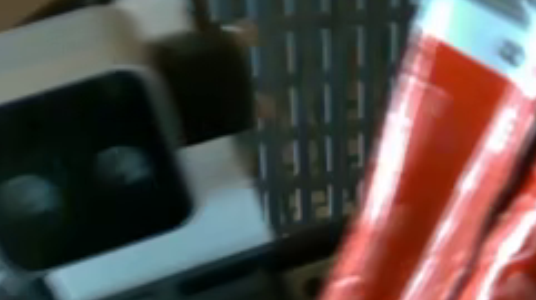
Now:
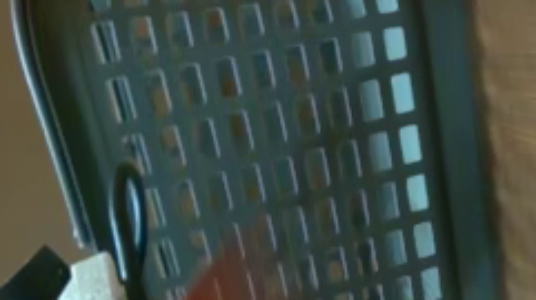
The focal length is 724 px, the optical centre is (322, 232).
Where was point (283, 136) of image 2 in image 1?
out of view
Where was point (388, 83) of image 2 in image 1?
out of view
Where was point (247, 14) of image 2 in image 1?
out of view
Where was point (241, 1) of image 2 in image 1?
out of view
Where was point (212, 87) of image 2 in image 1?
out of view
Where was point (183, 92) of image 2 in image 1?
out of view
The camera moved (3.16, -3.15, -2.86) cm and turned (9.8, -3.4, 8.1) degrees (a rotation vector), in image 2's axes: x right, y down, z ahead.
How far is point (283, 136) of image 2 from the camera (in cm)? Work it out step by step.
In image 1: out of view, so can't triangulate
Estimated depth ~ 47.6 cm
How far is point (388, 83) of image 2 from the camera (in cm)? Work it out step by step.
In image 1: out of view, so can't triangulate
Estimated depth ~ 48.3 cm
